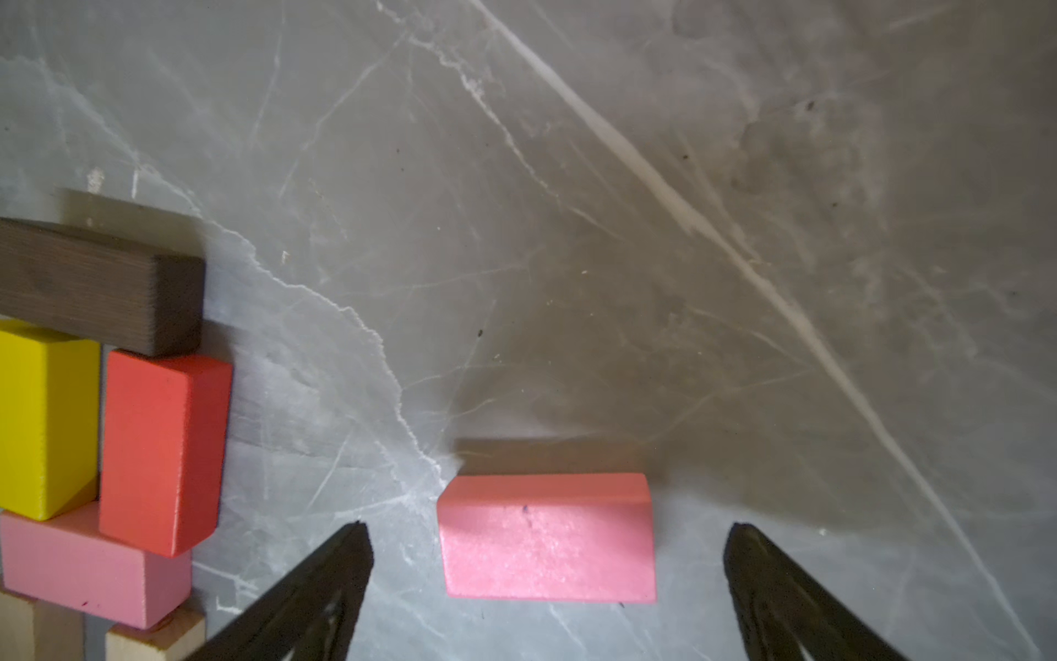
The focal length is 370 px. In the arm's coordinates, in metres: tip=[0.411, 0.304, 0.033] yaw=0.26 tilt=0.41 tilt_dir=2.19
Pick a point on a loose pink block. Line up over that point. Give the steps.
Loose pink block: at (546, 541)
Going straight down, the gripper lands at: (545, 526)
Gap right in the picture ≈ 0.000 m
Gap up in the picture ≈ -0.004 m
Picture right, in the arm's axes = (cos(yaw), sin(yaw)) = (cos(0.26), sin(0.26)) = (0.966, 0.257)
Picture up, in the arm's axes = (-sin(yaw), cos(yaw)) = (-0.257, 0.966)
Move = gap right · picture right + gap up · picture up = 0.000 · (0.966, 0.257) + (-0.004) · (-0.257, 0.966) = (0.001, -0.004) m
Target = tip + move = (0.411, 0.304) + (0.001, -0.004) = (0.412, 0.300) m
Distance to move = √(0.001² + (-0.004)²) = 0.004 m
Lined up to begin with (within 0.02 m)? 0.004 < 0.02, so yes
